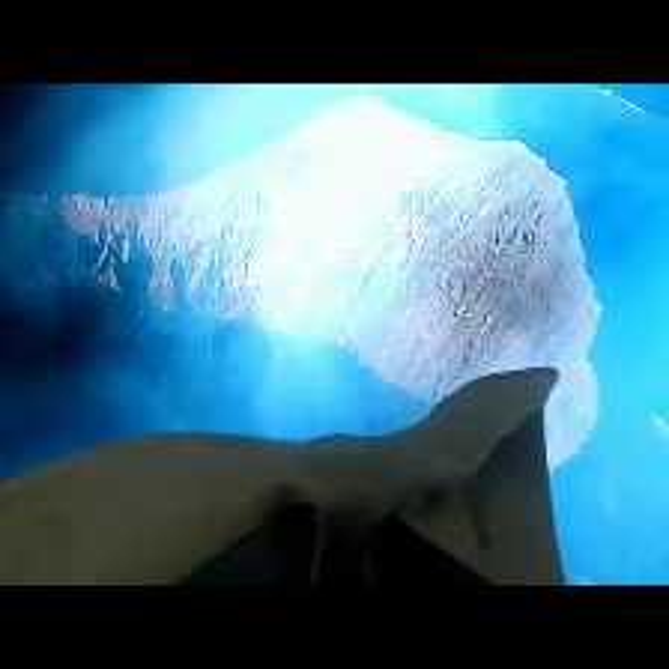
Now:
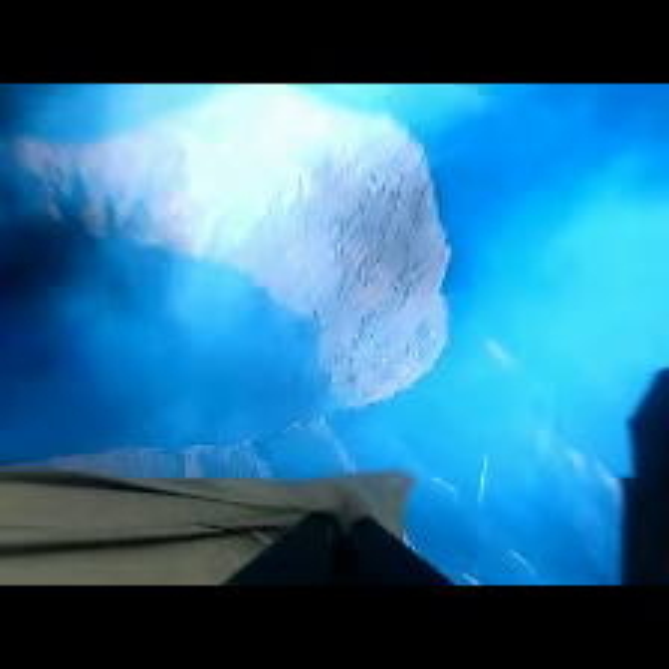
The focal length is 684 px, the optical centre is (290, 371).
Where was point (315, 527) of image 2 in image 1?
on the gripper
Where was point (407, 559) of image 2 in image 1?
on the gripper
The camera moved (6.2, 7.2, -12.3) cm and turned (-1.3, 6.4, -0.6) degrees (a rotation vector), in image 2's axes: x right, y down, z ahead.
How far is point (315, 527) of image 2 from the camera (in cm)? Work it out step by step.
Match in image 1: it moves with the camera, so can't triangulate
Depth: about 14.4 cm
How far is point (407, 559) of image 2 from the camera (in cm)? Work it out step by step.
Match in image 1: it moves with the camera, so can't triangulate
Depth: about 12.6 cm
